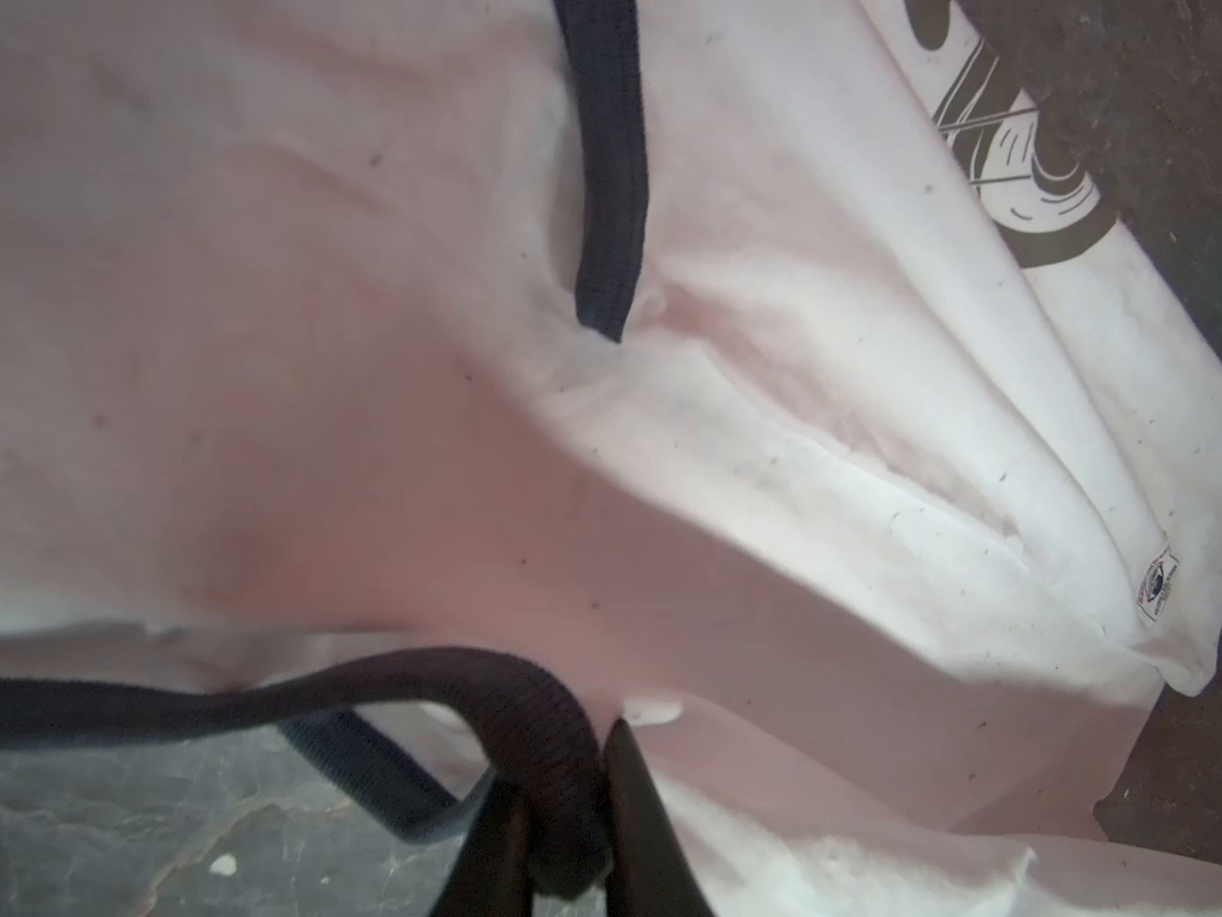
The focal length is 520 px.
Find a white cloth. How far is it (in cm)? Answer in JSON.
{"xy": [237, 403], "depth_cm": 11.9}
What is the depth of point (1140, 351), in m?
0.237
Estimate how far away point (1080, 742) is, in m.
0.302
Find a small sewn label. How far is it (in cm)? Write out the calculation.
Position in the image: (1153, 590)
Opposite edges: (1143, 613), (1170, 553)
Span in the image = √((1170 − 1143)² + (613 − 553)²) = 66 px
Real span ≈ 3.5 cm
Distance from the camera = focal length × real span / span in the image = 520 × 3.5 / 66 = 27.6 cm
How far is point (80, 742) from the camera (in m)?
0.116
